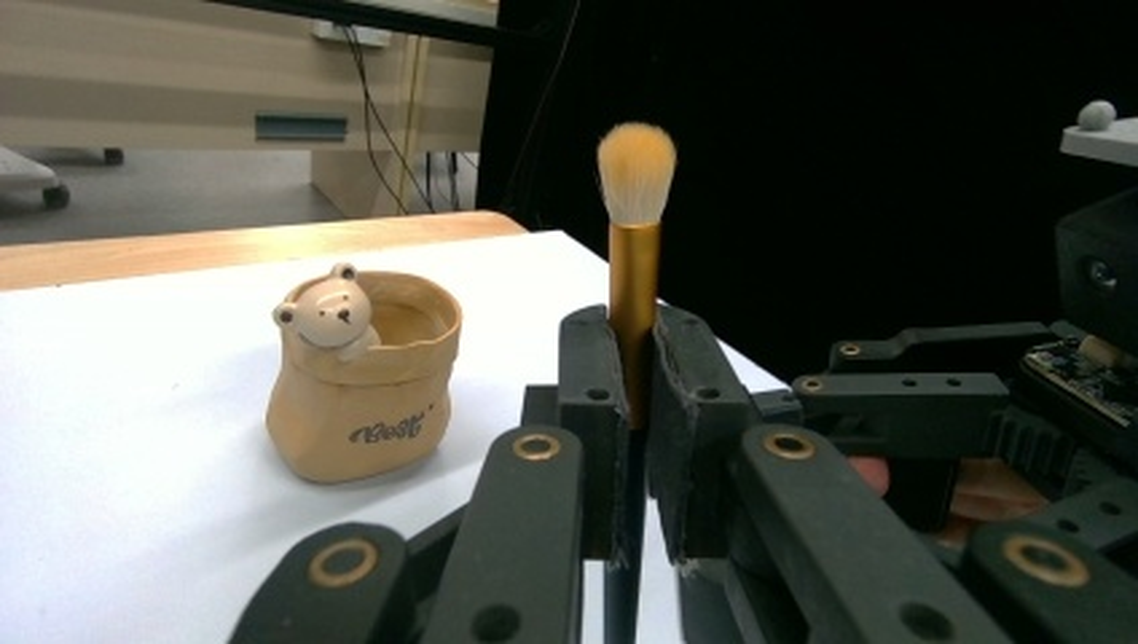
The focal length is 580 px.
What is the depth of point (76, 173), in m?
1.690
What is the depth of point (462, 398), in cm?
34.3
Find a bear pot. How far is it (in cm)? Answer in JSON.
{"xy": [360, 390], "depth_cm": 24.5}
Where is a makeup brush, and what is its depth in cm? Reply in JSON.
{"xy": [634, 253], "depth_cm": 10.0}
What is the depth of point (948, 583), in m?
0.050
